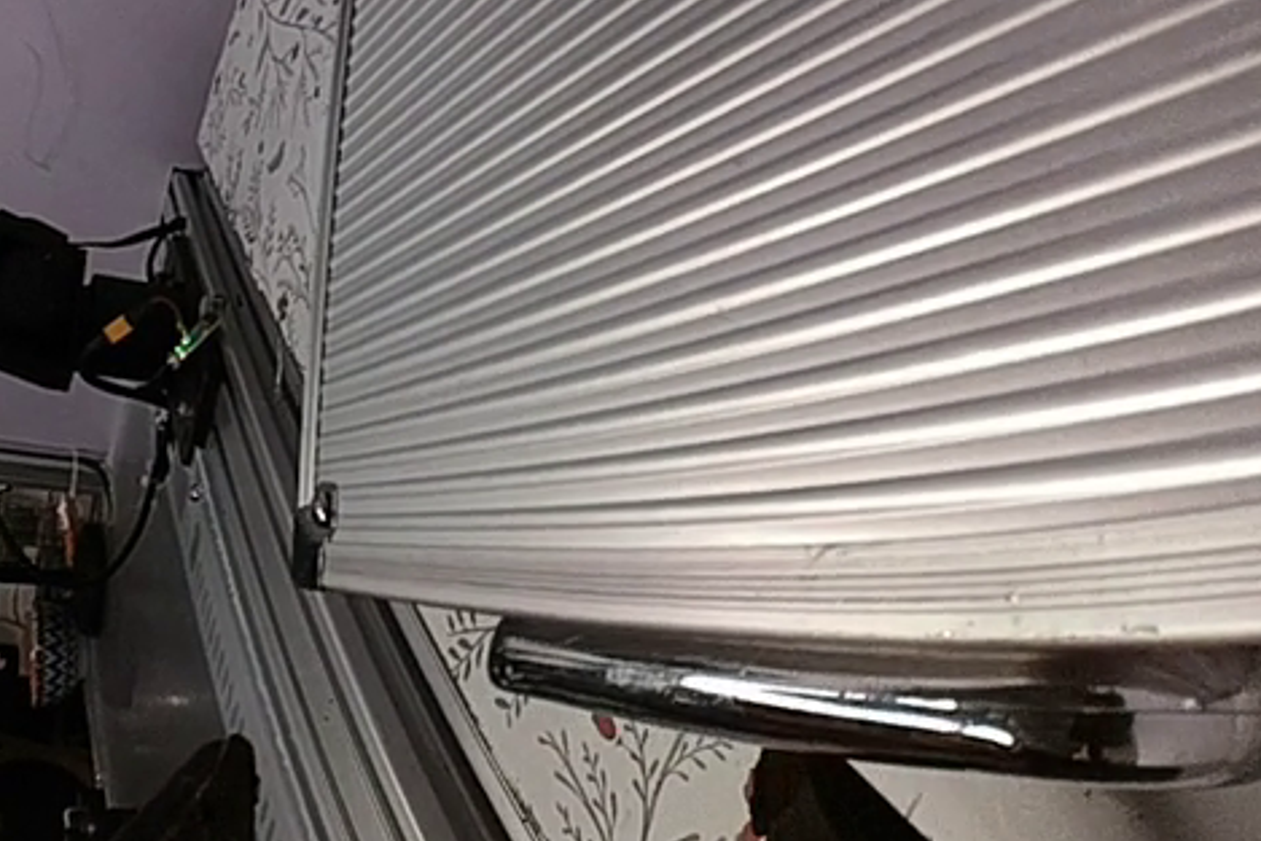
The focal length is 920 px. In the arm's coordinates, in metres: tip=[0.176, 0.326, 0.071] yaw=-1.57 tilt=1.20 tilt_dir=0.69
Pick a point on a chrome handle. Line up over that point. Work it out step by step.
Chrome handle: at (848, 707)
Going straight down, the gripper lands at: (532, 781)
Gap right in the picture ~ 0.040 m
Gap up in the picture ~ 0.009 m
Picture right, in the arm's axes = (cos(yaw), sin(yaw)) = (cos(-1.57), sin(-1.57)) = (0.001, -1.000)
Picture up, in the arm's axes = (-sin(yaw), cos(yaw)) = (1.000, 0.001)
Move = gap right * picture right + gap up * picture up = 0.040 * (0.001, -1.000) + 0.009 * (1.000, 0.001) = (0.009, -0.040) m
Goal = tip + move = (0.176, 0.326) + (0.009, -0.040) = (0.185, 0.286) m
Distance to move = sqrt(0.009**2 + (-0.040)**2) = 0.041 m
Lined up before the move (within 0.02 m)? 0.041 >= 0.02, so no
